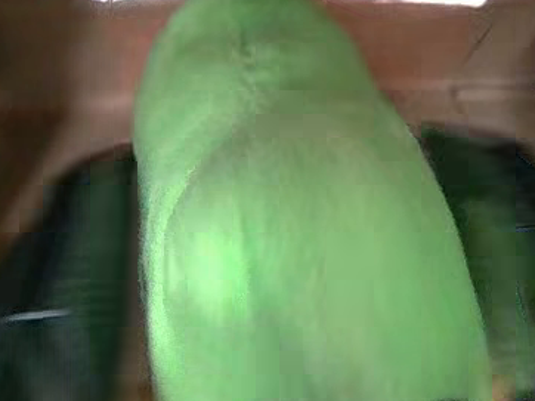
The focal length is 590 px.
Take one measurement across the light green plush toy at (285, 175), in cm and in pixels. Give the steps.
Actual span ≈ 4.1 cm
Edge pixels: (140, 189), (424, 162)
Apparent span = √((424 − 140)² + (189 − 162)²) = 285 px
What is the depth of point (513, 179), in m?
0.082
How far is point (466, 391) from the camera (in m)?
0.066
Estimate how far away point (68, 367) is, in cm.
6.6
